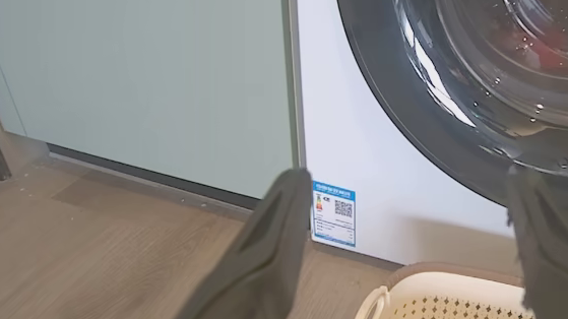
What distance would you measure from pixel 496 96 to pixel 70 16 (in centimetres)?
59.9

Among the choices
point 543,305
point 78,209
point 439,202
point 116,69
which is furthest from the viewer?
point 78,209

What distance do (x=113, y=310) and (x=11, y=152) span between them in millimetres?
459

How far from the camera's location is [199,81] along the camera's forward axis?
2.365 ft

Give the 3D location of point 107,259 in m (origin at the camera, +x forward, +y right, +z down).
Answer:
(0.891, -0.267, 0.155)

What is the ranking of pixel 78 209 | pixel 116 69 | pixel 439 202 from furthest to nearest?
pixel 78 209 → pixel 116 69 → pixel 439 202

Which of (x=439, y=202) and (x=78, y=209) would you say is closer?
(x=439, y=202)

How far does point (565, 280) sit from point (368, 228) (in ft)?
2.18

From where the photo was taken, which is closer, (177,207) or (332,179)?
(332,179)

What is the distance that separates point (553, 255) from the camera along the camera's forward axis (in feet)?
0.23

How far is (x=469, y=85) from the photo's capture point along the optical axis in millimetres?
504

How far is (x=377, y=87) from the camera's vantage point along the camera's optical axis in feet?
1.75

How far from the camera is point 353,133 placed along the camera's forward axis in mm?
632

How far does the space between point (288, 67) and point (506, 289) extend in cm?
37.0

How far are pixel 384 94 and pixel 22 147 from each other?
0.82m

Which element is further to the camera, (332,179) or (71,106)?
(71,106)

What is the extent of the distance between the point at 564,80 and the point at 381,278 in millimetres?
417

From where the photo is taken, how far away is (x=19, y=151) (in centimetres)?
110.4

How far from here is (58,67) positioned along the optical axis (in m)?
0.86

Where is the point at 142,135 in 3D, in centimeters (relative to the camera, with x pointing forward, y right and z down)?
(85.8, -21.2, -4.0)

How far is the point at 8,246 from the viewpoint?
0.95 meters

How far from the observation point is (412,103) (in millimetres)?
526

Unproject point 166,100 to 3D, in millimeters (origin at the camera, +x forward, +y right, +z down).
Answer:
(777, -163, -87)
